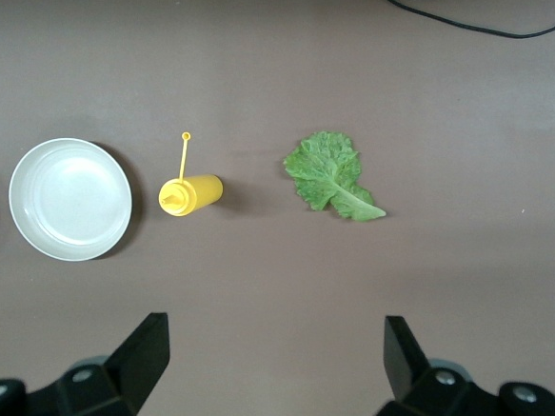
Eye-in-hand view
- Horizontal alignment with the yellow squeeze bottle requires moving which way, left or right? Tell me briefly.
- Hmm, left.
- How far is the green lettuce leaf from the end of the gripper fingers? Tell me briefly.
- 16.7 inches from the fingertips.
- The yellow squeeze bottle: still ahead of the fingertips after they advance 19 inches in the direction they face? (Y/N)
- N
